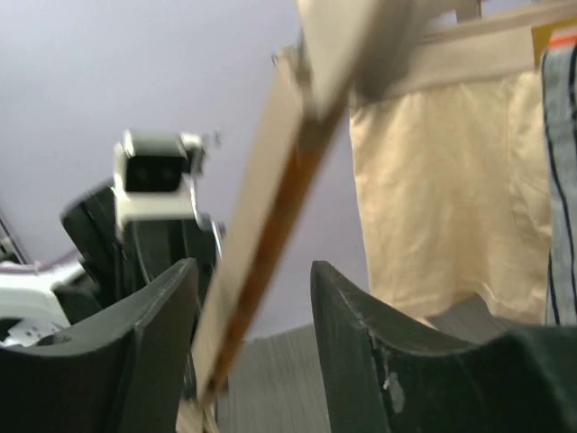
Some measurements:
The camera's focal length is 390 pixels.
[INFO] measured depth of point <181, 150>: 10.7 in
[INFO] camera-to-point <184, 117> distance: 26.2 in
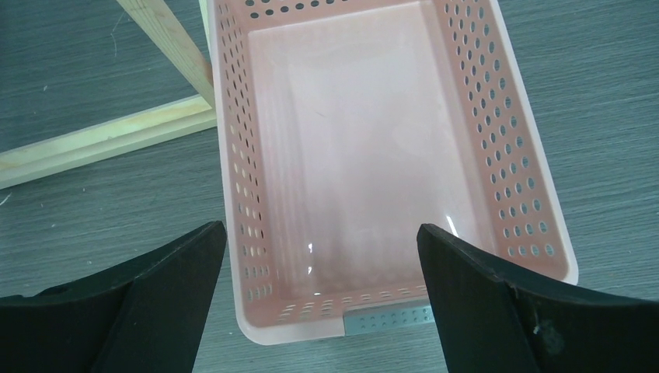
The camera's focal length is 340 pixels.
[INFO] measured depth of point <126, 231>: 12.2 in
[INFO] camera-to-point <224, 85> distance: 9.8 in
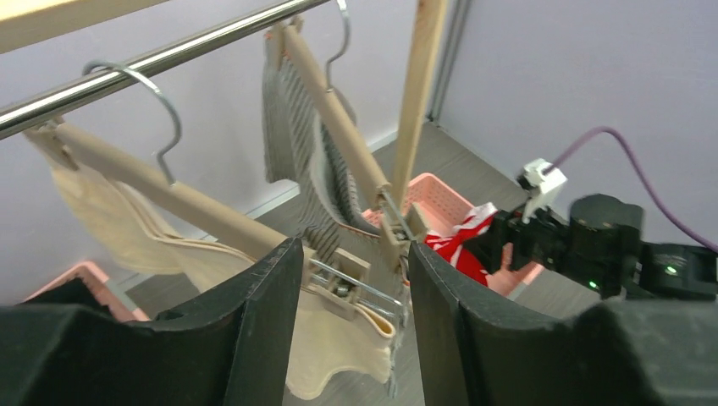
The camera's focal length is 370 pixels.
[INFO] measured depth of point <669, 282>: 14.7 in
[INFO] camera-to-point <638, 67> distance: 25.0 in
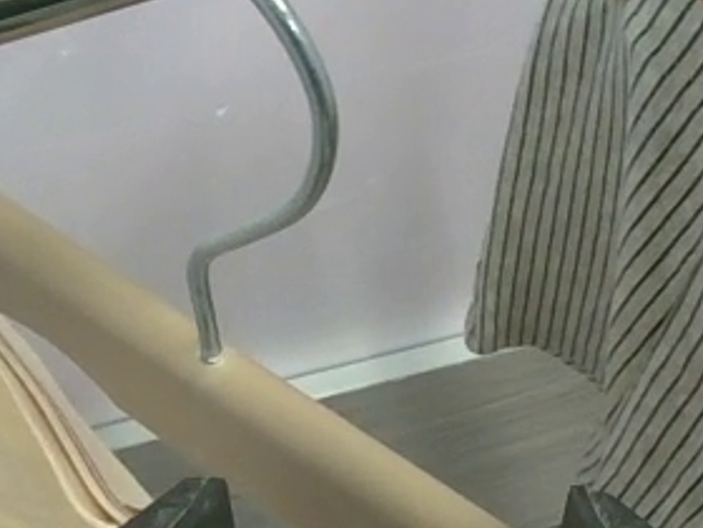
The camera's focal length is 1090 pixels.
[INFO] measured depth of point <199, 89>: 23.0 in
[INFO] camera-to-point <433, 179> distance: 26.4 in
